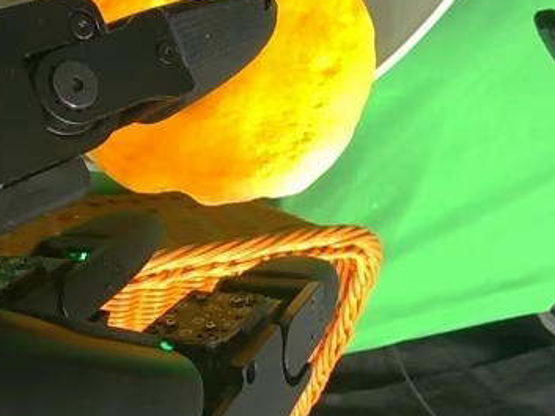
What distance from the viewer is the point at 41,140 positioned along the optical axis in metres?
0.079

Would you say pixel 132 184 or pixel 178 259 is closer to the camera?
pixel 132 184

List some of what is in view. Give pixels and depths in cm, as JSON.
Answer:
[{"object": "bread", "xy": [252, 90], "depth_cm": 16.8}]

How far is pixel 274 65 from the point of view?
16.8cm

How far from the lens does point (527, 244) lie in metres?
0.543

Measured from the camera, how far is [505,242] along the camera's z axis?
52.5 centimetres

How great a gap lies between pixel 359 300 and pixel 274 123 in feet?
0.577

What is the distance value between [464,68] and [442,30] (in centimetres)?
3.6

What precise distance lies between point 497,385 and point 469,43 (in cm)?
77.1

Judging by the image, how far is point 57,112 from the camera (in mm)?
78

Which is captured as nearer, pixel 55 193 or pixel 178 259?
pixel 55 193

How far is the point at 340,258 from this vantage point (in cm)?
29.1

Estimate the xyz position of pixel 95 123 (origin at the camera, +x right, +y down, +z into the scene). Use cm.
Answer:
(-2.6, -1.2, 8.4)

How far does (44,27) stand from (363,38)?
0.114 m

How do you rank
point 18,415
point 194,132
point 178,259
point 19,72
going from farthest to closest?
1. point 178,259
2. point 194,132
3. point 19,72
4. point 18,415

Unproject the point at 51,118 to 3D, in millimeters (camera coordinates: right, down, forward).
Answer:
(-30, -12, 79)

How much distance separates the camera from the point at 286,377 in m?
0.116

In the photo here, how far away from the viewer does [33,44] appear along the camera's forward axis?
0.077 metres
